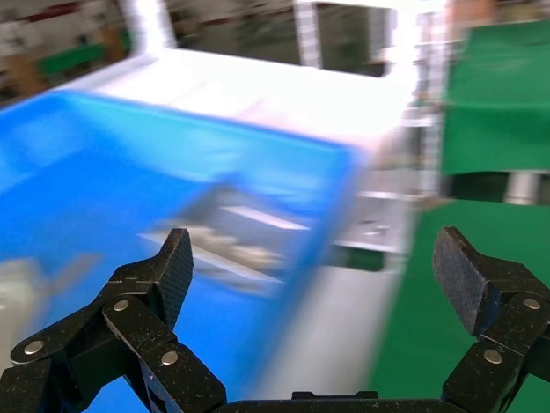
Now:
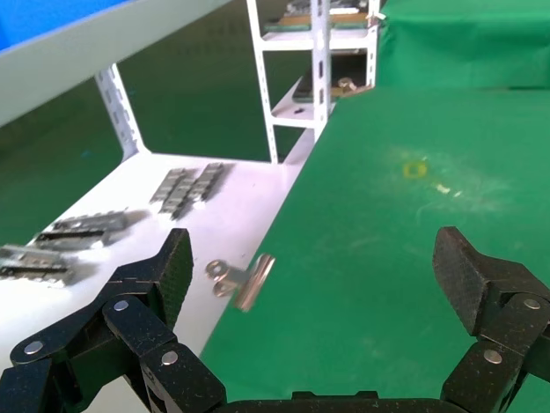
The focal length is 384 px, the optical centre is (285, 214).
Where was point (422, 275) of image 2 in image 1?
out of view
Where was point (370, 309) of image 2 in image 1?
out of view
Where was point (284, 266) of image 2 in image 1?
out of view
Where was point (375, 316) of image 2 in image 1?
out of view
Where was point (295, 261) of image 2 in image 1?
out of view
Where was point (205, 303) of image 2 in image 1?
out of view
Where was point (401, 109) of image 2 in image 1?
[487, 231]
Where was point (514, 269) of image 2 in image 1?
on the gripper
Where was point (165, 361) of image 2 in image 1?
on the gripper
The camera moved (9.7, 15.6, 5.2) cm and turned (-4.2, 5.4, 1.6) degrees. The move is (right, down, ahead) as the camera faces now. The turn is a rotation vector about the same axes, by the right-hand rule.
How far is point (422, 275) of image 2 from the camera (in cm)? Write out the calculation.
Match in image 1: out of view, so can't triangulate
Depth by eye ≈ 39.6 cm
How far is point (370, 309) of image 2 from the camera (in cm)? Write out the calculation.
Match in image 1: out of view, so can't triangulate
Depth by eye ≈ 37.1 cm
